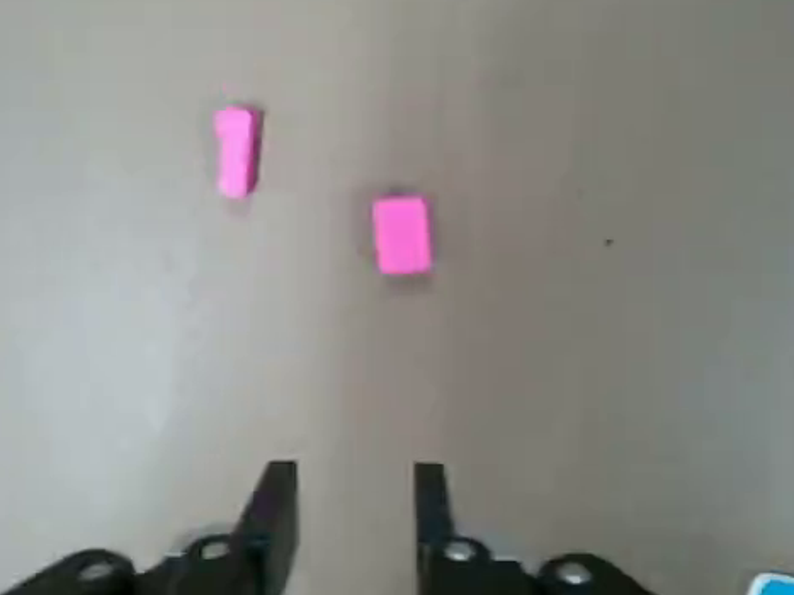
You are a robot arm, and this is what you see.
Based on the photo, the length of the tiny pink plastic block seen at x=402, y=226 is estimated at 3 centimeters.
